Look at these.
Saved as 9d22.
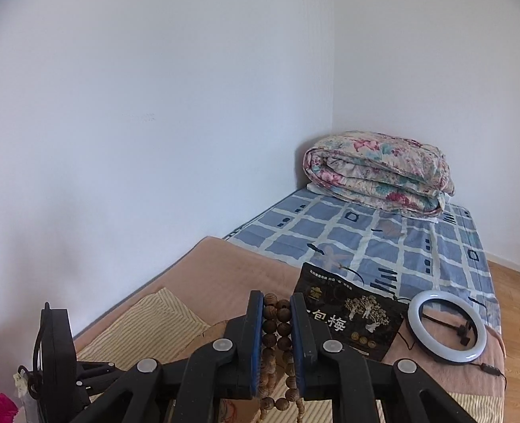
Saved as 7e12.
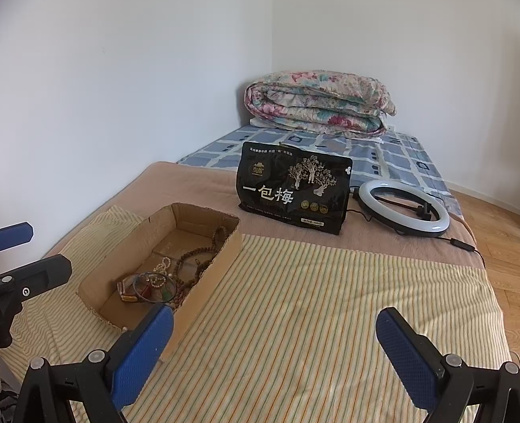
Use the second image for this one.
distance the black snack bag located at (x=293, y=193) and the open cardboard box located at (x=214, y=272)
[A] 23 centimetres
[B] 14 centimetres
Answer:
A
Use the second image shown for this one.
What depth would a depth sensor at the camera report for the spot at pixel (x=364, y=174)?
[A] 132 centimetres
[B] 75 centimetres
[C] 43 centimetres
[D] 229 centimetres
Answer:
B
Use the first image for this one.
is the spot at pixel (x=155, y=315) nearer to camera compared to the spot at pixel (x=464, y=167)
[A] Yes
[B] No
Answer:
A
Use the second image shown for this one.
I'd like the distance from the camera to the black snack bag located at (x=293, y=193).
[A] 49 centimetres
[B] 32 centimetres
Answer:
A
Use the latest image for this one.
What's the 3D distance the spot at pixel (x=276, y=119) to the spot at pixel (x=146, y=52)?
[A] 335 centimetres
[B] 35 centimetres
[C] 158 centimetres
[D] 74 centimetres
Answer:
D
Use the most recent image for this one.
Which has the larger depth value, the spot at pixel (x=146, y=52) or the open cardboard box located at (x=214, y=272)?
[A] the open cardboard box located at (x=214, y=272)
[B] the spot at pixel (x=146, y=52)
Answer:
B
